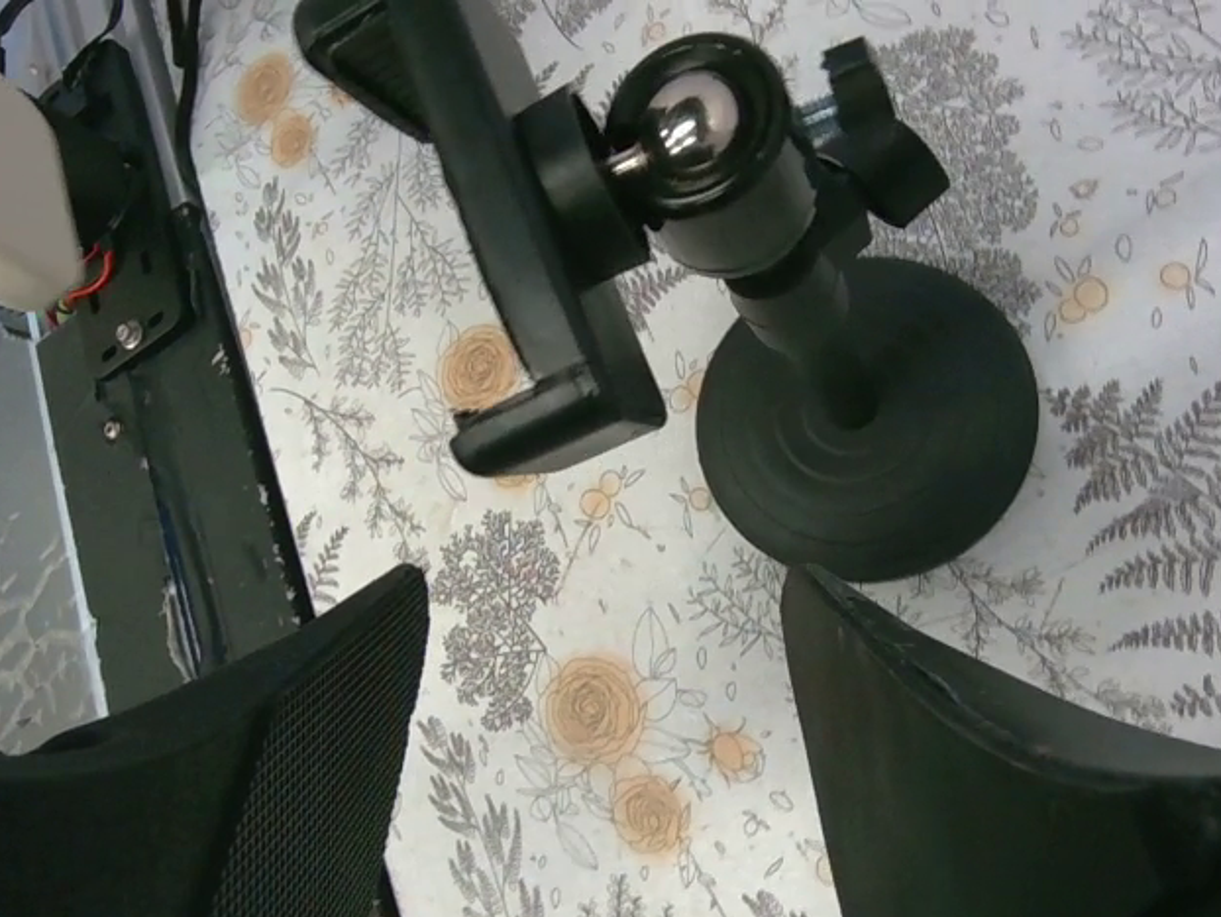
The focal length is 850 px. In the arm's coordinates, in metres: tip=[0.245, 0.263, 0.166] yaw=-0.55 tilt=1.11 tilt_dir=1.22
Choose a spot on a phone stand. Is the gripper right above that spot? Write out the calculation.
Phone stand: at (870, 411)
Where the gripper would land: (785, 618)
Error right in the picture ~ 0.035 m
Error up in the picture ~ 0.063 m
Picture right, in the arm's axes = (cos(yaw), sin(yaw)) = (cos(-0.55), sin(-0.55)) = (0.853, -0.523)
Picture up, in the arm's axes = (-sin(yaw), cos(yaw)) = (0.523, 0.853)
Move = error right * picture right + error up * picture up = 0.035 * (0.853, -0.523) + 0.063 * (0.523, 0.853) = (0.063, 0.035) m
Goal = tip + move = (0.245, 0.263) + (0.063, 0.035) = (0.308, 0.298) m
Length of the move = sqrt(0.063**2 + 0.035**2) = 0.072 m
Lined up (within 0.02 m)? 0.072 >= 0.02, so no
